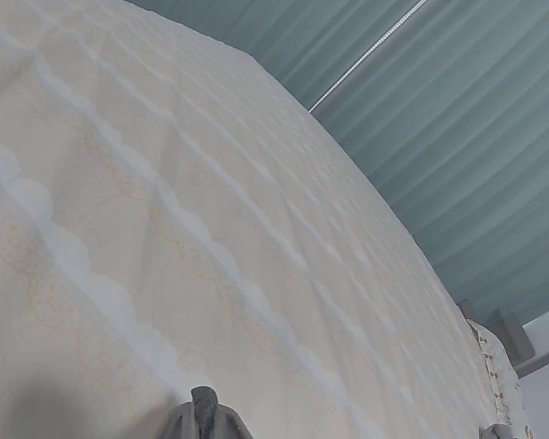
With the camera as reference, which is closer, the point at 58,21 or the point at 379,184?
the point at 58,21

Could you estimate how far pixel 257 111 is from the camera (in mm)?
497

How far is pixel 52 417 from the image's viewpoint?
60mm

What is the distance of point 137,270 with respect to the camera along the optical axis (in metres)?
0.123

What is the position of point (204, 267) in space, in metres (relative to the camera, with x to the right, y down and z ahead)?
(-0.039, 0.027, 0.159)

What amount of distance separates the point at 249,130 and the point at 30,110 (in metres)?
0.285

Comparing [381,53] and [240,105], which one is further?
[381,53]

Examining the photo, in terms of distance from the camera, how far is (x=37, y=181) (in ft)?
0.351

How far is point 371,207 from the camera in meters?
0.756

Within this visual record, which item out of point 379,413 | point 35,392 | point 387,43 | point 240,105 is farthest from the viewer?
point 387,43

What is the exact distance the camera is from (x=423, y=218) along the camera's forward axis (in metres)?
1.441

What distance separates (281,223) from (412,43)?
54.01 inches

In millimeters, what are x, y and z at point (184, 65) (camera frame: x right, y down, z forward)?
(-121, -229, 390)

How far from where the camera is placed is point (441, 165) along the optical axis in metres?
1.341

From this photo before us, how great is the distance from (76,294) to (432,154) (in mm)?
1530

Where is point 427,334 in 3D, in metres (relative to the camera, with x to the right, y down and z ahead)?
(0.280, 0.192, 0.477)

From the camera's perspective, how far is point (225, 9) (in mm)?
1327

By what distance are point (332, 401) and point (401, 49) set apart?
1.475 m

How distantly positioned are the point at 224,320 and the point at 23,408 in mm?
104

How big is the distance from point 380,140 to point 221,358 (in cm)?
142.1

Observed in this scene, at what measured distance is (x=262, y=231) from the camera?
0.237 m

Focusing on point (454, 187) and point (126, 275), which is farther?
point (454, 187)

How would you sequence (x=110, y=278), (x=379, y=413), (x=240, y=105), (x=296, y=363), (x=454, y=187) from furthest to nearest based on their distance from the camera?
(x=454, y=187)
(x=240, y=105)
(x=379, y=413)
(x=296, y=363)
(x=110, y=278)
